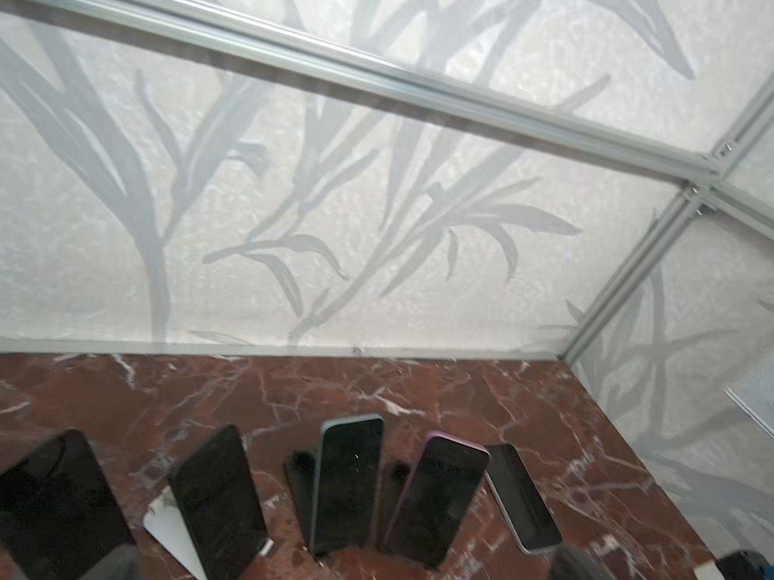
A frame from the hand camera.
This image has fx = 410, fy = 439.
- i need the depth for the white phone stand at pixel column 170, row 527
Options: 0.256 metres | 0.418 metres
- 0.418 metres
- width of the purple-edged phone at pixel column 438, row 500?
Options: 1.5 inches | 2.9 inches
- 2.9 inches
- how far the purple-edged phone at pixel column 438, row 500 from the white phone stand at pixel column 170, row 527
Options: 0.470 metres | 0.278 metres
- 0.278 metres
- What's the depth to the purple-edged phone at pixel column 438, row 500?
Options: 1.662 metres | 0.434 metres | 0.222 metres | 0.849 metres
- 0.434 metres
